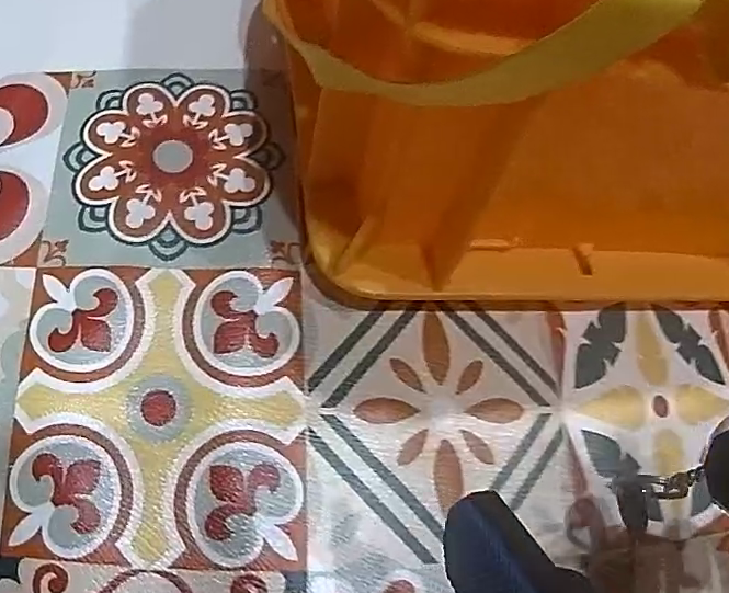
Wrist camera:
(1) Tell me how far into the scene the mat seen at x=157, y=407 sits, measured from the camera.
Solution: 200 millimeters
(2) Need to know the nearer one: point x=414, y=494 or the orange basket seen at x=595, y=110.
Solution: the orange basket seen at x=595, y=110
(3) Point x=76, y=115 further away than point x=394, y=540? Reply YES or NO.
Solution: YES
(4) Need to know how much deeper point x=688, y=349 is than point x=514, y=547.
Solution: 154 millimeters
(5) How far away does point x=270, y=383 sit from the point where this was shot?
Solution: 211 millimeters
